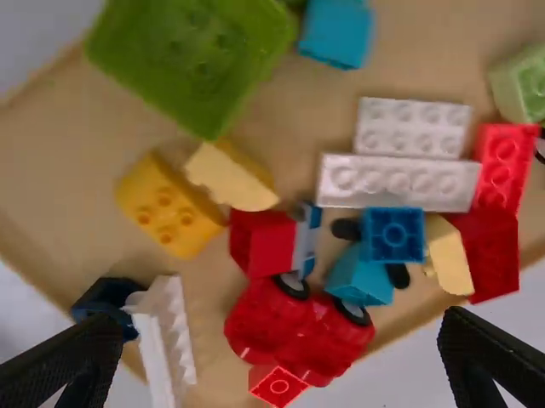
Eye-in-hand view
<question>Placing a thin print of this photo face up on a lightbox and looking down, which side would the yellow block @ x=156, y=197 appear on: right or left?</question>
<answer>left</answer>
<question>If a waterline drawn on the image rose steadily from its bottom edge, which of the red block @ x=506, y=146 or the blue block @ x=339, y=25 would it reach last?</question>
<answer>the blue block</answer>
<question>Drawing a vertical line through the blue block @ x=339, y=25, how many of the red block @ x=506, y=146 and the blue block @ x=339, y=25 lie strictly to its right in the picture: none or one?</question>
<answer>one</answer>
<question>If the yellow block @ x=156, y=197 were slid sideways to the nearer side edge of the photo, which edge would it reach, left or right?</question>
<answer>left</answer>
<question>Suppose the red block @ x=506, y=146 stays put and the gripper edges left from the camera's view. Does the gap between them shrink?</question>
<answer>no</answer>
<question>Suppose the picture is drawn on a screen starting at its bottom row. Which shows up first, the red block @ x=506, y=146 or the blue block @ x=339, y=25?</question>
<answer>the red block</answer>
